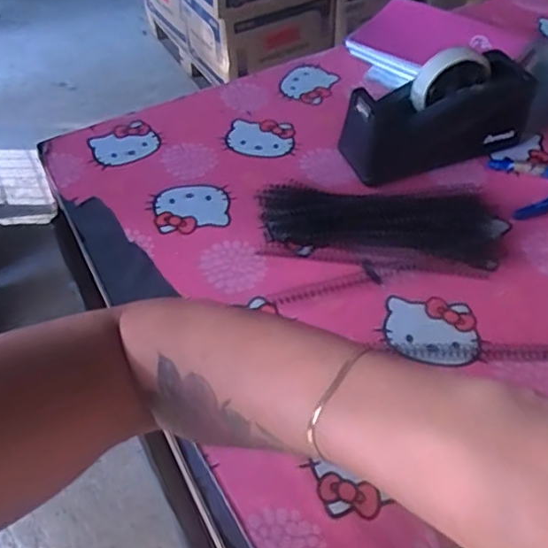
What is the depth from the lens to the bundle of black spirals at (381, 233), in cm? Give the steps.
Edges: (260, 221), (504, 233)
Physical size across the view: about 24.1 cm
Size in pixels = sqrt((504 - 260)^2 + (233 - 221)^2) = 244 px
Focal length: about 630 px
Depth = focal length * physical size / size in pixels = 630 * 24.1 / 244 = 62.2 cm
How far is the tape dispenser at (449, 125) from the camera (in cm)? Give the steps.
Edges: (338, 145), (535, 79)
Physical size across the view: about 22.5 cm
Size in pixels = sqrt((535 - 338)^2 + (145 - 79)^2) = 208 px
Depth = focal length * physical size / size in pixels = 630 * 22.5 / 208 = 68.1 cm
